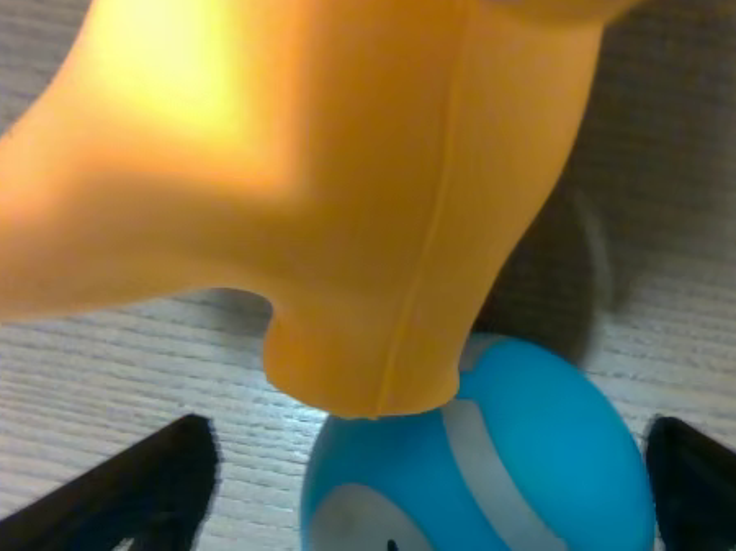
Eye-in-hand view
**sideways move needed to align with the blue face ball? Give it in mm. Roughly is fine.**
11 millimeters right.

